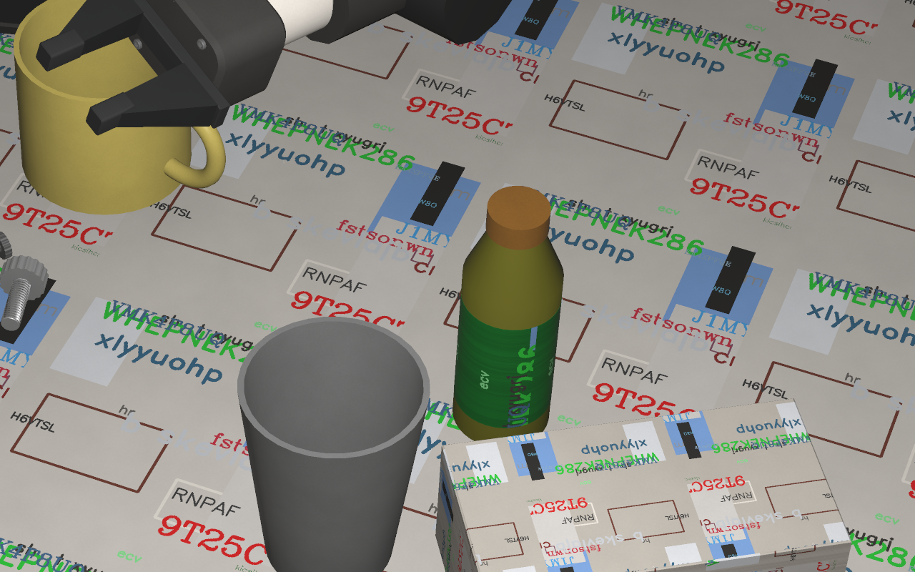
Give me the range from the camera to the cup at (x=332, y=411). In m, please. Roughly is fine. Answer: 1.4
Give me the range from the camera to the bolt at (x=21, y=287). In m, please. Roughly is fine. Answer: 1.5
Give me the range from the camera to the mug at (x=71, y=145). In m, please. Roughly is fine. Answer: 1.6
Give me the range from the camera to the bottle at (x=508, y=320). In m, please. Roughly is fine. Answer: 1.4
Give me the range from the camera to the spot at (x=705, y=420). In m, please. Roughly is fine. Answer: 1.4
